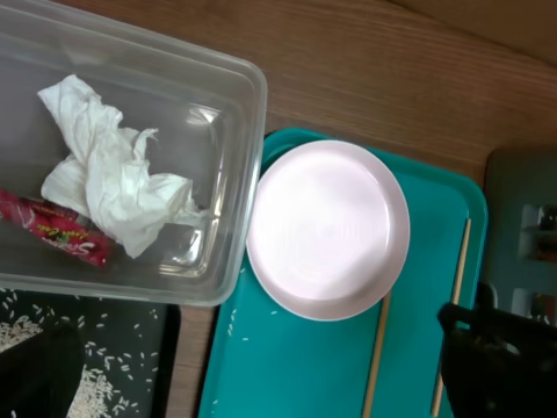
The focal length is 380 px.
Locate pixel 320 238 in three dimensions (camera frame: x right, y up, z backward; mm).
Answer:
(45, -32, -407)

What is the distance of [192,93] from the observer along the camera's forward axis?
0.362m

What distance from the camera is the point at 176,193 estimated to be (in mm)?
338

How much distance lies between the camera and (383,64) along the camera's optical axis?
44.0 cm

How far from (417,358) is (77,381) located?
435 mm

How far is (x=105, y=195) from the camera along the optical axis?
0.297m

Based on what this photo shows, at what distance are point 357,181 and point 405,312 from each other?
0.543 feet

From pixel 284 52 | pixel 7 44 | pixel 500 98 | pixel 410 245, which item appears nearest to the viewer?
pixel 7 44

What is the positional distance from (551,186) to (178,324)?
0.417 metres

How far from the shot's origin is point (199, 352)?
37.1 centimetres

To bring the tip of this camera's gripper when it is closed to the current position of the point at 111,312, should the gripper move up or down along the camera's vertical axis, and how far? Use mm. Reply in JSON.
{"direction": "down", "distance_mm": 63}

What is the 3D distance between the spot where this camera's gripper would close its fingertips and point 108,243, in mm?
244

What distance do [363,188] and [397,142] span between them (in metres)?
0.078

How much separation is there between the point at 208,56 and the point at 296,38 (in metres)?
0.165

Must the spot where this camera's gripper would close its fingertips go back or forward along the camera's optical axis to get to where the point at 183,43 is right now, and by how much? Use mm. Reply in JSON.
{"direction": "forward", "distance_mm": 176}

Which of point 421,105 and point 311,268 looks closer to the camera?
point 311,268

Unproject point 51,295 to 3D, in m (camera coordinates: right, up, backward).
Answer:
(-0.203, -0.077, -0.327)

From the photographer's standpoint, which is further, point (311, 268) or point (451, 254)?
point (451, 254)

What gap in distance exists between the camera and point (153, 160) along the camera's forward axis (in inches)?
14.06

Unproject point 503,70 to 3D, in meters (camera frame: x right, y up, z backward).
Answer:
(0.291, 0.180, -0.496)

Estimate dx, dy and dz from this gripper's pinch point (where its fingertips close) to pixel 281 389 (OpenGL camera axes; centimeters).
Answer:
(0.7, -15.6, -29.9)

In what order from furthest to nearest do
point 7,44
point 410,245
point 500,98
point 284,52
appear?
point 500,98
point 410,245
point 284,52
point 7,44

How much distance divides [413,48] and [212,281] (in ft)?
1.170

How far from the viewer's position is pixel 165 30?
14.33 inches

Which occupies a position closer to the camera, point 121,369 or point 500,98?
point 121,369

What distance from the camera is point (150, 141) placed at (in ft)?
1.138

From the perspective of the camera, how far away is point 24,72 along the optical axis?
32.1 cm
